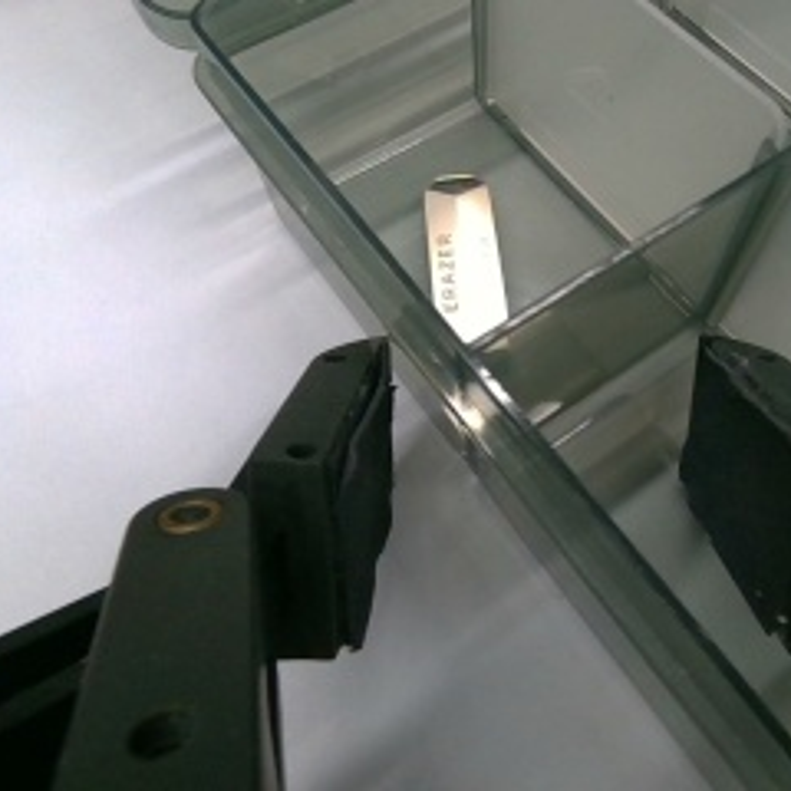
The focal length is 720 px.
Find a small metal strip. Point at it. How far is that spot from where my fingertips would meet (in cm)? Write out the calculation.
Where the fingertips would meet: at (561, 408), depth ~ 11.2 cm
Small metal strip: at (459, 268), depth ~ 11.9 cm
Ahead = object depth - fingertip depth = 11.9 - 11.2 = 0.7 cm
Right of the fingertips ~ -1.6 cm
Down from the fingertips ~ -2.3 cm
Total distance = sqrt(ahead**2 + right**2 + down**2) = sqrt(0.7**2 + (-1.6)**2 + (-2.3)**2) = 2.9 cm
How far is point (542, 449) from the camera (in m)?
0.066
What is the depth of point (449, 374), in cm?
7.7
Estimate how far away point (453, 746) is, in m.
0.094
